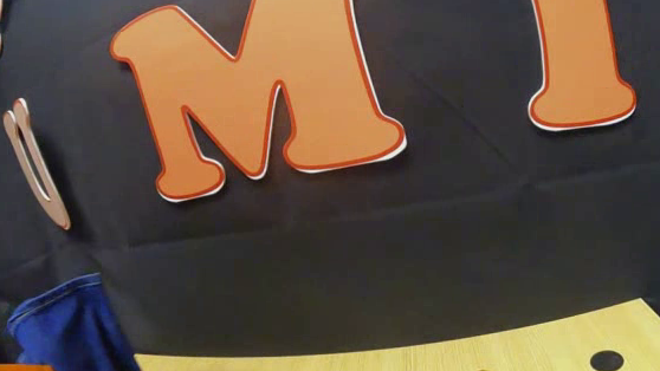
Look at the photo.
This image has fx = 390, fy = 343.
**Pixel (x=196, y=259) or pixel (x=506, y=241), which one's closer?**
pixel (x=506, y=241)

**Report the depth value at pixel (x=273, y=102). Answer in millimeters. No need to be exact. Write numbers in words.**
four hundred thirty-five millimetres

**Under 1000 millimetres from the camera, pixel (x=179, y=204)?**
yes

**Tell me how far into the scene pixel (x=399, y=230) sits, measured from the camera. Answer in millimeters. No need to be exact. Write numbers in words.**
four hundred eighty-three millimetres

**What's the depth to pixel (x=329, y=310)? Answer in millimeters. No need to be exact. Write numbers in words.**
five hundred sixty-two millimetres

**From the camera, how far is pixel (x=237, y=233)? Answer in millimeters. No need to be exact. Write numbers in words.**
five hundred twenty millimetres

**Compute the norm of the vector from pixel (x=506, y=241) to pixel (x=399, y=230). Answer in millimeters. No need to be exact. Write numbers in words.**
one hundred fifty-three millimetres

